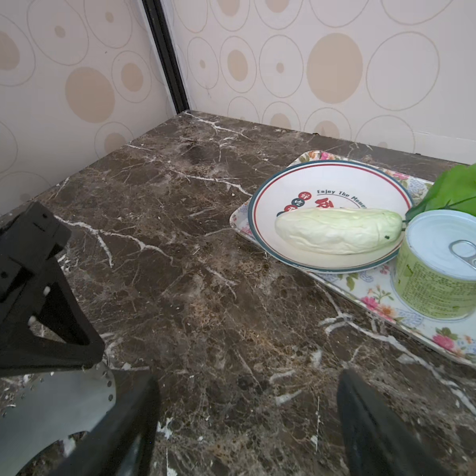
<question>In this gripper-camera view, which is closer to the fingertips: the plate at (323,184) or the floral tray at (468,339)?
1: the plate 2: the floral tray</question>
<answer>2: the floral tray</answer>
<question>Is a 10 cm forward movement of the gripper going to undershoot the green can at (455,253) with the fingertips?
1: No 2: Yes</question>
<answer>2: Yes</answer>
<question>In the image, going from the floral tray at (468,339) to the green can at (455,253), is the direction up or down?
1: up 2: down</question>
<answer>1: up</answer>
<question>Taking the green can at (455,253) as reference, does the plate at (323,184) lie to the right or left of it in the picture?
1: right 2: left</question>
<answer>2: left</answer>
